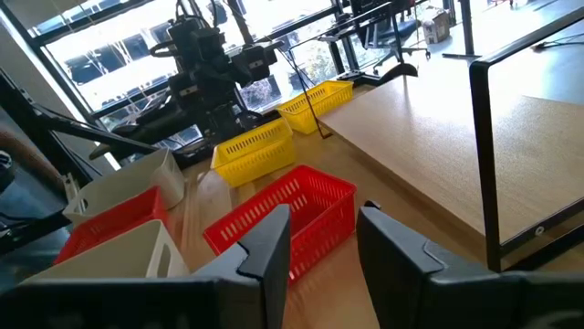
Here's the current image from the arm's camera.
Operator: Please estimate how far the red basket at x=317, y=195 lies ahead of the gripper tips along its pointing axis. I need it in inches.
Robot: 9.6
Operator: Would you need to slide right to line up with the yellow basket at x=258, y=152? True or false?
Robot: false
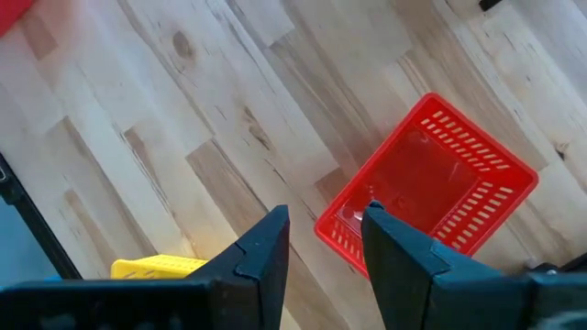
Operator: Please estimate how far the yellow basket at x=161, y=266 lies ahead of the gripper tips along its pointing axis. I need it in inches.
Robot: 5.3
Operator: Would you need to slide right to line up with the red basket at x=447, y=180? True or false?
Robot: true
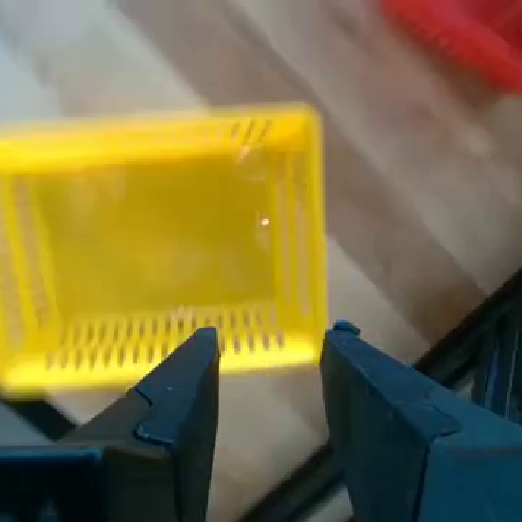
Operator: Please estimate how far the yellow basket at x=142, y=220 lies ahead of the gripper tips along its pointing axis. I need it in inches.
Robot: 6.1
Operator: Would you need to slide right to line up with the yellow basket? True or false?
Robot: false
